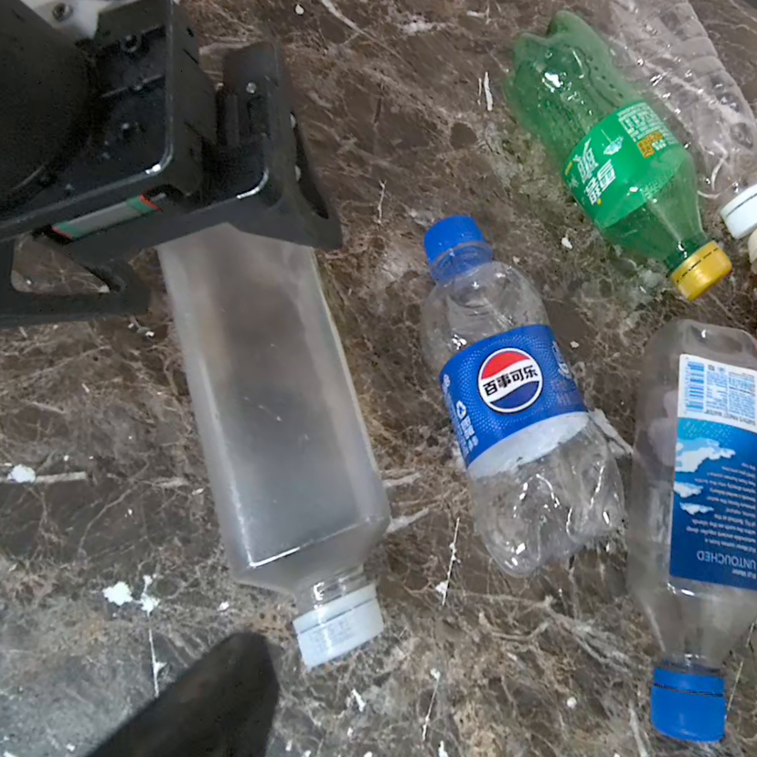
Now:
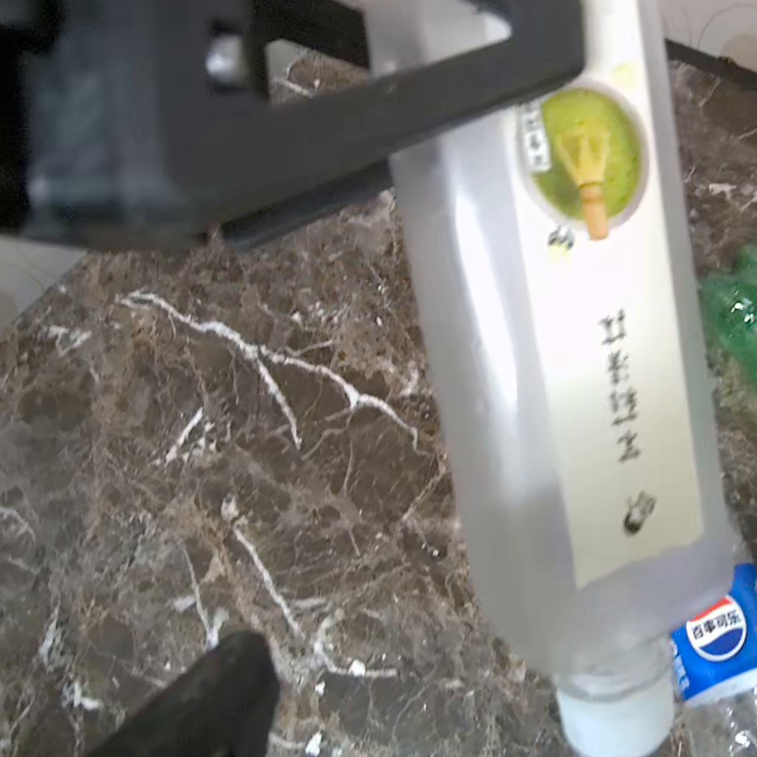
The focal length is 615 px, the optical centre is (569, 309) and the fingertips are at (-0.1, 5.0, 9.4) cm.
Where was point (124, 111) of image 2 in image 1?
out of view
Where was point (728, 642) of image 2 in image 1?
[522, 395]
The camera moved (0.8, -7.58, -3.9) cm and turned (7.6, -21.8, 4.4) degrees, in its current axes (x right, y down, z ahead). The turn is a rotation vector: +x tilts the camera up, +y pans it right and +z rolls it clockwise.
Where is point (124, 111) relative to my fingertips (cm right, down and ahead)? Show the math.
Same point in image 1: out of view, so can't triangulate
Depth by eye ≈ 8.0 cm
Right of the camera ≈ -5.8 cm
Down from the camera ≈ -2.4 cm
From the fingertips = (right, down, depth) - fingertips = (-5.8, -2.4, 8.0) - (-0.1, 5.0, 9.4) = (-5.7, -7.4, -1.4) cm
Would closing now pinch that exact spot? no
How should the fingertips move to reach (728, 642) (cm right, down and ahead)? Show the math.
Same point in image 1: (522, 395)
Lens distortion: small, but non-square pixels can throw off triangulation
Depth by eye ≈ 27.5 cm
Right of the camera ≈ 7.1 cm
Down from the camera ≈ 13.9 cm
From the fingertips = (right, down, depth) - fingertips = (7.1, 13.9, 27.5) - (-0.1, 5.0, 9.4) = (7.2, 8.9, 18.1) cm
Would closing now pinch that exact spot? no
